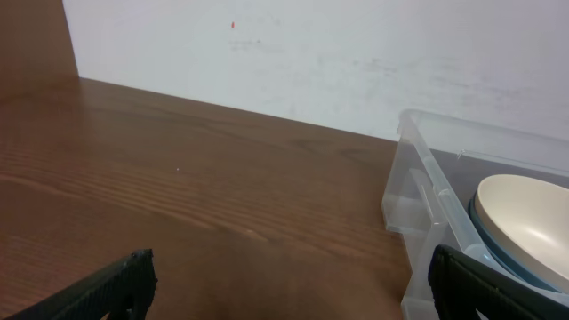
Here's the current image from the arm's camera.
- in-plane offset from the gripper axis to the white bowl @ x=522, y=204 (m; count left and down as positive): (-0.271, 0.117)
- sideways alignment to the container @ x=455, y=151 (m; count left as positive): -0.224
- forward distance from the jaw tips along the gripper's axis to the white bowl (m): 0.203
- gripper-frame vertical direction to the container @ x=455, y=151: down
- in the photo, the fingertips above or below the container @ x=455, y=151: below
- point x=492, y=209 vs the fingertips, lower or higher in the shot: higher
